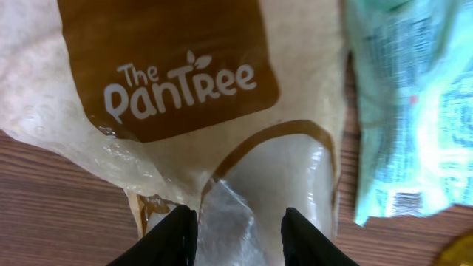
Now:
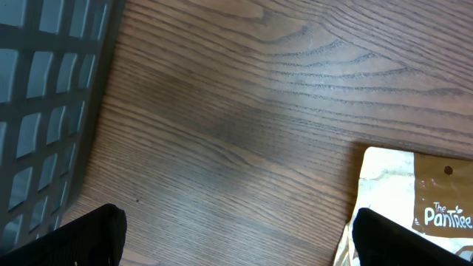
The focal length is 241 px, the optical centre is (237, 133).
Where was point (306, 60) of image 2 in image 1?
out of view
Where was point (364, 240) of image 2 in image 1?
on the gripper
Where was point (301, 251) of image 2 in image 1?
[115, 208]
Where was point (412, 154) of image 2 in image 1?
out of view
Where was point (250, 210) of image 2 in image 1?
out of view
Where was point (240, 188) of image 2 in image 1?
out of view
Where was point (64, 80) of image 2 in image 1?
out of view
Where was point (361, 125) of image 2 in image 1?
out of view
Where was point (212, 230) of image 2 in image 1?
out of view
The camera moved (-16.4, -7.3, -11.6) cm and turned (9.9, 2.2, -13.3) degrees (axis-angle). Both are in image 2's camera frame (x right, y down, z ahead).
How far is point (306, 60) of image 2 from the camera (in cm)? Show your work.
Same point in image 1: out of view, so can't triangulate
Depth ≈ 21.0 cm
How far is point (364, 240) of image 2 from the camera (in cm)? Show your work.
Same point in image 1: it moves with the camera, so can't triangulate
Depth ≈ 8.8 cm
